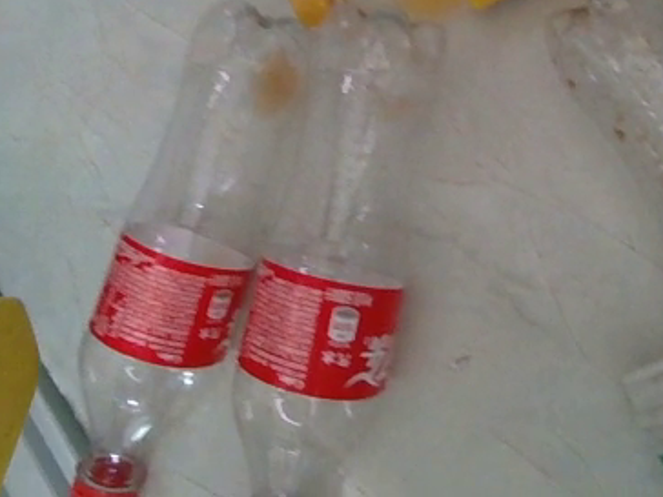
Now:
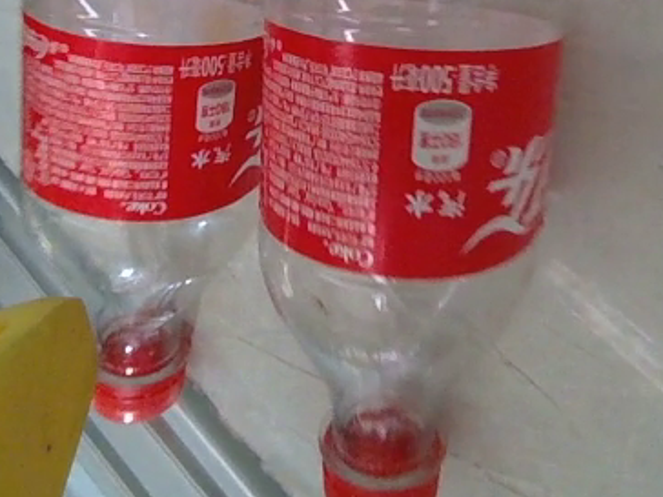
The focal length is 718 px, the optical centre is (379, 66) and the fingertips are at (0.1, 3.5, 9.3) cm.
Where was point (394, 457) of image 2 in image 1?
out of view
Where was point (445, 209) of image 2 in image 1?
[340, 362]
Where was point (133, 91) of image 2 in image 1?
[182, 288]
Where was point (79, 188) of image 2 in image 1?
[135, 341]
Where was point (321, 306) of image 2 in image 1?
[270, 415]
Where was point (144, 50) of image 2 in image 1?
[193, 266]
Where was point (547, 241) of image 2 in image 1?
[386, 405]
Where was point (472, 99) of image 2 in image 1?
[360, 309]
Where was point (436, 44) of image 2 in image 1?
[346, 280]
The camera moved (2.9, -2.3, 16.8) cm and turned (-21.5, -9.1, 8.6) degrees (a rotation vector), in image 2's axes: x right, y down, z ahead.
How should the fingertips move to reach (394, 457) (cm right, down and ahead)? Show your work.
In image 1: out of view, so can't triangulate
Depth ≈ 17.1 cm
Right of the camera = (x - centre x) × depth / focal length = (394 - 379) × 17.1 / 718 = 0.4 cm
Down from the camera = (y - centre y) × depth / focal length = (457 - 66) × 17.1 / 718 = 9.3 cm
Offset = (right, down, depth) - fingertips = (0.4, 9.3, 17.1) - (0.1, 3.5, 9.3) = (0.3, 5.8, 7.8) cm
If I closed now, would that point be between the fingertips? no
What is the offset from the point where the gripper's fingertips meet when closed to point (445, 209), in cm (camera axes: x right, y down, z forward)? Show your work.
In image 1: (340, 362)
Lens distortion: small
Corrected for the turn = (340, 362) rotated by (21.5, 9.1, -8.6) degrees = (476, 73)
Disparity in y = 73 - 209 = -136 px
Pixels from centre = 73 - 66 = 7 px
Depth = (focal length × move down - pixels from centre × move ahead) / disparity = (718 × (-2.3) - 7 × 16.8) / (-136) = (-1651.4 - 117.6) / (-136) = -1769 / (-136) = 13.0 cm
Right of the camera = (x - centre x) × depth / focal length = (445 - 379) × 13.0 / 718 = 1.2 cm
Down from the camera = (y - centre y) × depth / focal length = (209 - 66) × 13.0 / 718 = 2.6 cm
Offset = (right, down, depth) - fingertips = (1.2, 2.6, 13.0) - (0.1, 3.5, 9.3) = (1.1, -0.9, 3.7) cm
If I closed now, would that point be between the fingertips? no
